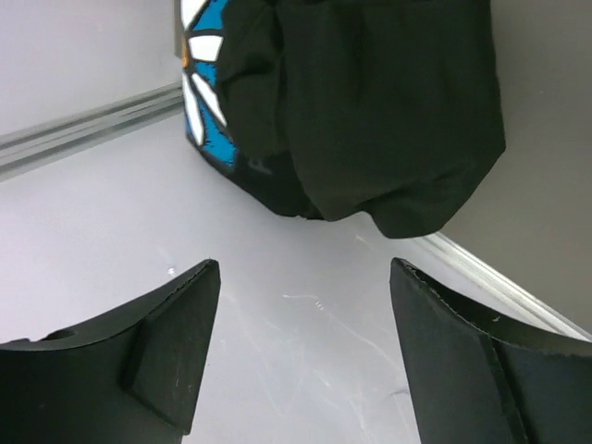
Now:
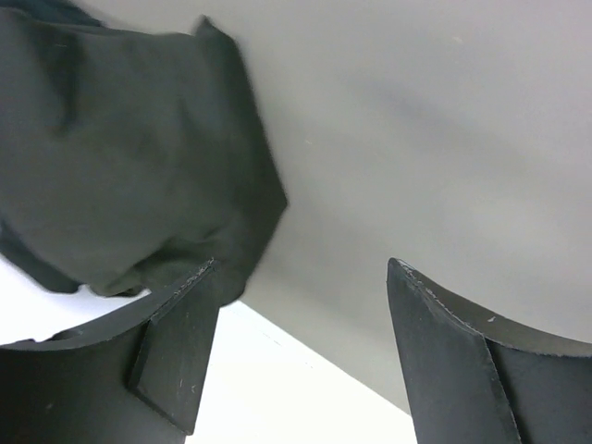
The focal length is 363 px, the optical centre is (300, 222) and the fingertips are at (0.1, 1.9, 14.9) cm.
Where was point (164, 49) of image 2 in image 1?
[429, 14]
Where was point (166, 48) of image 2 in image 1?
[431, 13]
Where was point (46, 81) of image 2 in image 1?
[349, 57]
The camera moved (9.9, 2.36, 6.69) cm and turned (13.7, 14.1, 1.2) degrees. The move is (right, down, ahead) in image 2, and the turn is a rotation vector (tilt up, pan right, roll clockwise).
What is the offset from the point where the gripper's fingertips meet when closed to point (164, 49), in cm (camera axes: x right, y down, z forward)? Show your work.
In image 1: (429, 14)
Lens distortion: small
With the camera's turn undone = (429, 14) rotated by (-13.7, -14.1, -1.2) degrees = (324, 123)
Disparity in x = 324 - 164 = 160 px
Pixels from centre = 324 - 300 = 24 px
Depth = (focal length * move right - pixels from centre * move ahead) / disparity = (363 * 9.9 - 24 * 6.69) / 160 = (3593.7 - 160.56) / 160 = 3433.14 / 160 = 21.5 cm
Right of the camera ~ -8.2 cm
Down from the camera ~ -10.3 cm
From the fingertips = (right, down, depth) - fingertips = (-8.2, -10.3, 21.5) - (0.1, 1.9, 14.9) = (-8.3, -12.2, 6.6) cm
If I closed now, would that point be between the fingertips? no
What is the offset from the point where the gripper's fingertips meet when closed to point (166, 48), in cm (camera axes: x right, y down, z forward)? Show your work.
In image 1: (431, 13)
Lens distortion: small
With the camera's turn undone = (431, 13) rotated by (-13.7, -14.1, -1.2) degrees = (326, 122)
Disparity in x = 326 - 166 = 160 px
Pixels from centre = 326 - 300 = 26 px
Depth = (focal length * move right - pixels from centre * move ahead) / disparity = (363 * 9.9 - 26 * 6.69) / 160 = (3593.7 - 173.94) / 160 = 3419.76 / 160 = 21.4 cm
Right of the camera ~ -8.0 cm
Down from the camera ~ -10.4 cm
From the fingertips = (right, down, depth) - fingertips = (-8.0, -10.4, 21.4) - (0.1, 1.9, 14.9) = (-8.1, -12.3, 6.5) cm
If I closed now, would that point be between the fingertips? no
